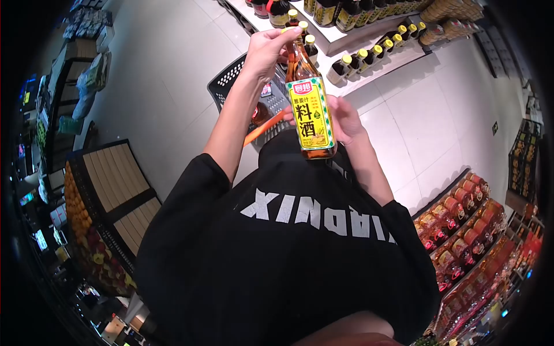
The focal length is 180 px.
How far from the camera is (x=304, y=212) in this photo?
0.22 meters

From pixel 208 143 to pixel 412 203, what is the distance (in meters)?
1.84

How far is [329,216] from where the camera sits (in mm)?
239

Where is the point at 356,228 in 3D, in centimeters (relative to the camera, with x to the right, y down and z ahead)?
(10.7, 6.9, 22.3)

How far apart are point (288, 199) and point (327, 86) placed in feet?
2.13

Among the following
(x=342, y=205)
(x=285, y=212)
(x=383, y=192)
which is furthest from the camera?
(x=383, y=192)

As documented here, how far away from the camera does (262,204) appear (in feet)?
0.73

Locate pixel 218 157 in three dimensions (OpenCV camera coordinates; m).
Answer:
(-0.117, -0.040, 0.322)

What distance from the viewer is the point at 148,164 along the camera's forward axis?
59.08 inches

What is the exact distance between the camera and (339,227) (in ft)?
0.73

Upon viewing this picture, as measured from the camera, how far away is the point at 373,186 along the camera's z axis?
356 millimetres

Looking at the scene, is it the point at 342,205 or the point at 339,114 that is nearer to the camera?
the point at 342,205

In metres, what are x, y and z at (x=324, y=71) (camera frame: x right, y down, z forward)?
(0.205, -0.488, 0.680)

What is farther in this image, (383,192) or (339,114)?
(383,192)

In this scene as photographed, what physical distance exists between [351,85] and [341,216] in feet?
2.22

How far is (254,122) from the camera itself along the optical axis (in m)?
1.11

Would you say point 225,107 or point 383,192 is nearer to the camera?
point 225,107

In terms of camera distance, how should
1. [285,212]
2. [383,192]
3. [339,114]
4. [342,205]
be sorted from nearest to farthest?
[285,212] < [342,205] < [339,114] < [383,192]

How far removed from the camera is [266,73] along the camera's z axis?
263 millimetres

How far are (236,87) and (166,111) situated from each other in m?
1.63

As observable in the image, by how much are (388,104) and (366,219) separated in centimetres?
142.1

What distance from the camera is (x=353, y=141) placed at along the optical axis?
0.34 m

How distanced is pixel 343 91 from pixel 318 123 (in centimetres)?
54.2
